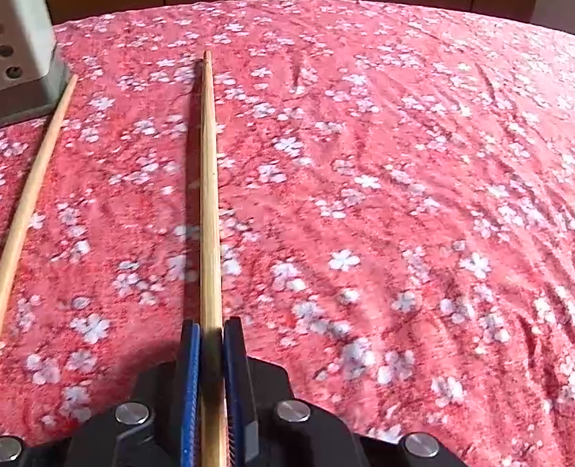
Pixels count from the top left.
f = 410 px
Question: Say the depth of the point at 505,233. No need to be exact.
Answer: approximately 167 mm

Question: Estimate the camera's range to the point at 490,144. No need to be exact.
Answer: approximately 207 mm

Question: Guess how far the point at 193,388 is from the lens. No need to be exact.
Answer: approximately 88 mm

Question: How far is the point at 77,379 away from the point at 498,158? No need to be exact.
Answer: approximately 217 mm

Question: Quick one: depth of the point at 478,1? No need to be exact.
Answer: approximately 1367 mm

